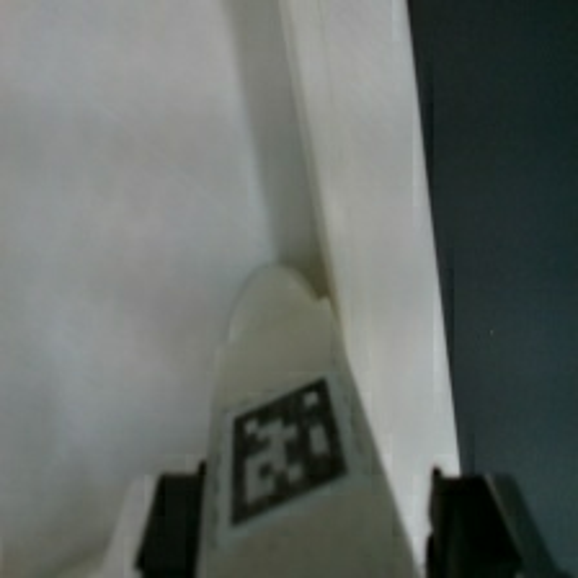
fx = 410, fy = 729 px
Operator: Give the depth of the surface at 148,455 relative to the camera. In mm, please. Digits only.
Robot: 136
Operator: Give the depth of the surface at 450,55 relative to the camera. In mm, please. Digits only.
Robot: 128
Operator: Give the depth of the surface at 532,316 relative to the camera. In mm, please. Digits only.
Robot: 147
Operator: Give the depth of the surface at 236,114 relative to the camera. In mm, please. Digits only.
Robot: 122
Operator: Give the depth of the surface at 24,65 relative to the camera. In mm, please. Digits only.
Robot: 114
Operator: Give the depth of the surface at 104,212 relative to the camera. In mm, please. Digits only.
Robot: 123
